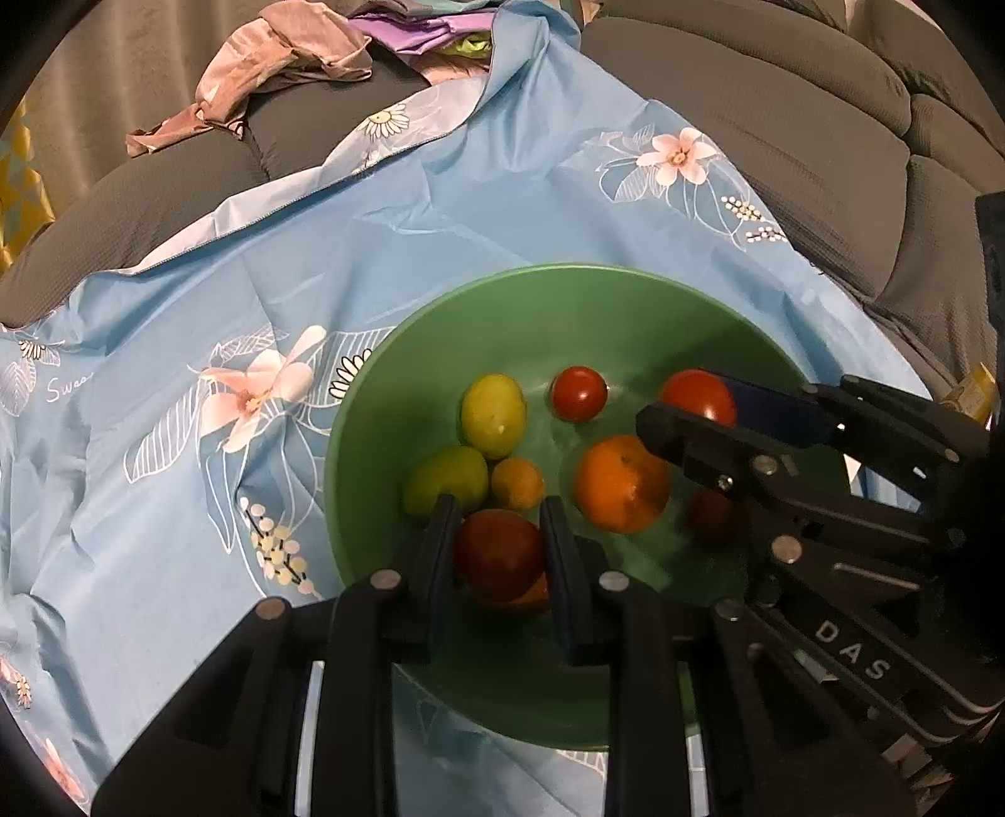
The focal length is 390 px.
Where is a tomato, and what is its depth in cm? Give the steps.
Pixel: (577, 389)
Endpoints: (551, 394), (607, 394)
Size in pixels = 607 - 551 = 56 px
Physical size ≈ 3.2 cm
Depth = focal length × physical size / size in pixels = 390 × 3.2 / 56 = 22.3 cm
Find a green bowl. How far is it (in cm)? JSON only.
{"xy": [636, 327], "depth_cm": 20.2}
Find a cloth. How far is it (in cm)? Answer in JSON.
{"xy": [319, 245], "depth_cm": 33.8}
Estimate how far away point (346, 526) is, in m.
0.113
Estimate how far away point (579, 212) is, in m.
0.396
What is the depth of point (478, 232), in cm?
35.4
